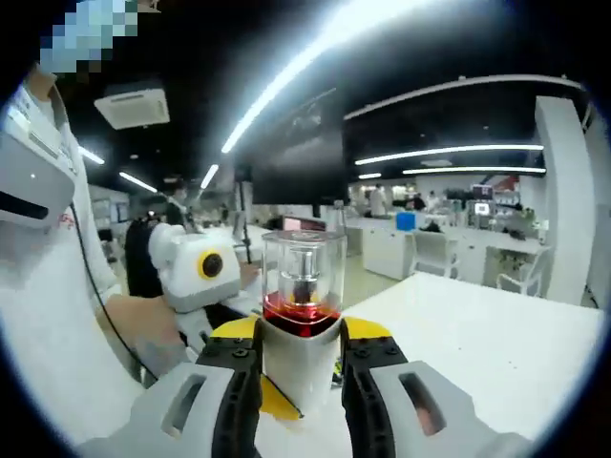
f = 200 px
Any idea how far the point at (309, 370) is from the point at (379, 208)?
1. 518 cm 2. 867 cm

1

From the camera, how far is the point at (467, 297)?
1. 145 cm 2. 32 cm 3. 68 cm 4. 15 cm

3

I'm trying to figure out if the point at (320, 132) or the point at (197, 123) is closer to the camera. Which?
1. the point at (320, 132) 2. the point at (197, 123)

1

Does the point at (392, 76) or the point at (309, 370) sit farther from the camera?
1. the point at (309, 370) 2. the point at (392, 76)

2

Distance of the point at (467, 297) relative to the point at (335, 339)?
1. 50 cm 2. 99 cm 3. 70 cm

2

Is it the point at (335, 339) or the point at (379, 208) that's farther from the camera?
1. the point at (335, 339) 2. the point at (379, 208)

2

